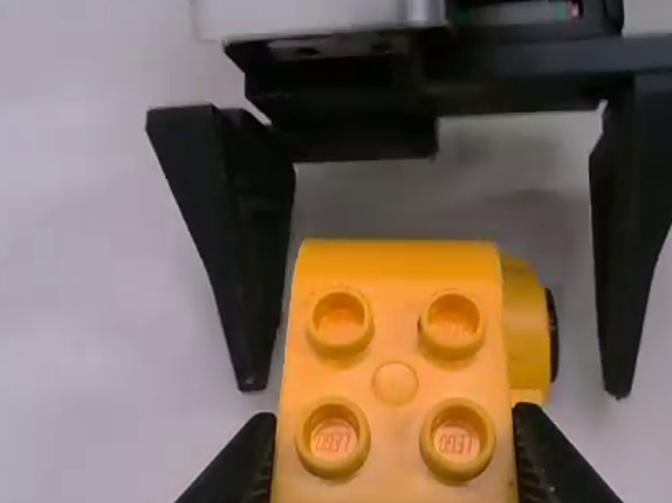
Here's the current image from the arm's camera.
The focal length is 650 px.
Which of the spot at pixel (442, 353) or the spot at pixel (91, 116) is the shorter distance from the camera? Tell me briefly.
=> The spot at pixel (442, 353) is the nearer one.
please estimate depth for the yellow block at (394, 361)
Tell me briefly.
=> The depth is 92 mm.
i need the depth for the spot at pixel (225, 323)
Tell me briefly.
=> About 176 mm from the camera.
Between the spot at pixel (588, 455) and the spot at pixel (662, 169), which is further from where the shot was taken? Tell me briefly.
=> It's the spot at pixel (588, 455).
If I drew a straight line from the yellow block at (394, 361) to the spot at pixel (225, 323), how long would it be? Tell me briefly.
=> Somewhere around 92 mm.
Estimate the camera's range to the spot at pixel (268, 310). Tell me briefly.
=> Around 190 mm.
